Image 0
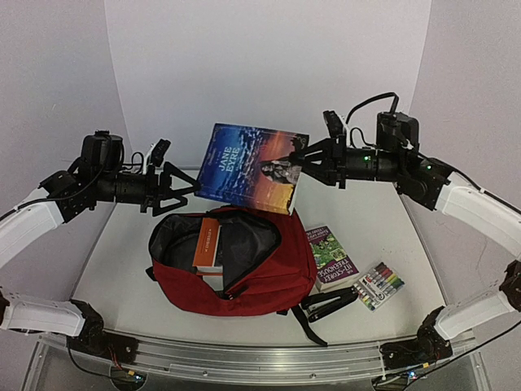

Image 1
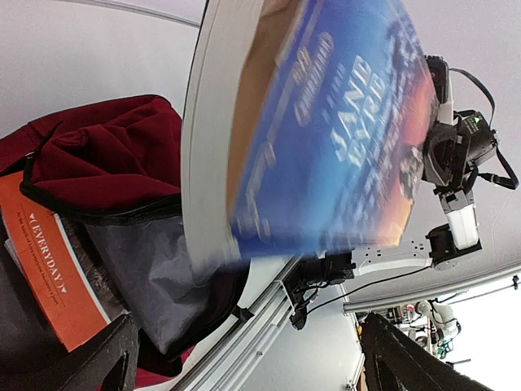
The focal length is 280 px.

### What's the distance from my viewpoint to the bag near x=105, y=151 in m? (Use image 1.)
0.228 metres

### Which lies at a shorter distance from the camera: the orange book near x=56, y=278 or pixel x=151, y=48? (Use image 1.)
The orange book near x=56, y=278

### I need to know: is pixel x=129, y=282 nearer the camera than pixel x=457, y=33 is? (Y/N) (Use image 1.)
Y

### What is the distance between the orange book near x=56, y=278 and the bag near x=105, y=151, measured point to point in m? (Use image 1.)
0.129 metres

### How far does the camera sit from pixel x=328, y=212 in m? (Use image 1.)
0.139 metres

